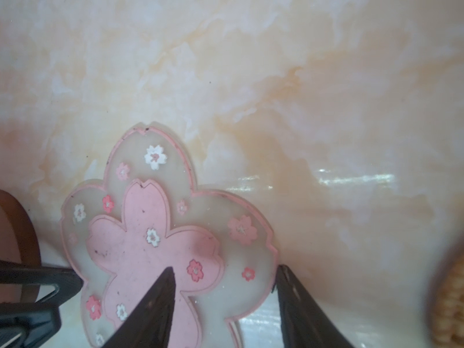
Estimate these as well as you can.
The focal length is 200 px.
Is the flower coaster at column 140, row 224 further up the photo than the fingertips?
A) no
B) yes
B)
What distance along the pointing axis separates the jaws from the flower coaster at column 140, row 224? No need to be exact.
3 cm
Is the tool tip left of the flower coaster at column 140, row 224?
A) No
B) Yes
A)
